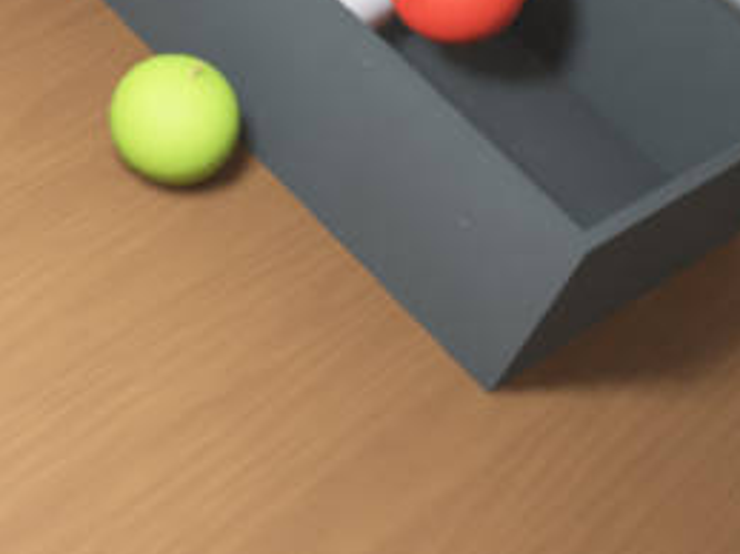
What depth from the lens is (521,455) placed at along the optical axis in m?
1.059

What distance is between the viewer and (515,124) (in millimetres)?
1238

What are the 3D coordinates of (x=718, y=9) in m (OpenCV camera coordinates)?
(0.208, -0.160, 1.194)

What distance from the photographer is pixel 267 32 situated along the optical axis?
1.090 metres

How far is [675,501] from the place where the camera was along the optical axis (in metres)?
1.080

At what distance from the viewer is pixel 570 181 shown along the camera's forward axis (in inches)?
48.08

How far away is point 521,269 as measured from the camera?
103.0 cm

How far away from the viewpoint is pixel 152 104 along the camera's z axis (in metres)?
1.043

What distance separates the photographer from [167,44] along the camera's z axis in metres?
1.148

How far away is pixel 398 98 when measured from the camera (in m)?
1.043
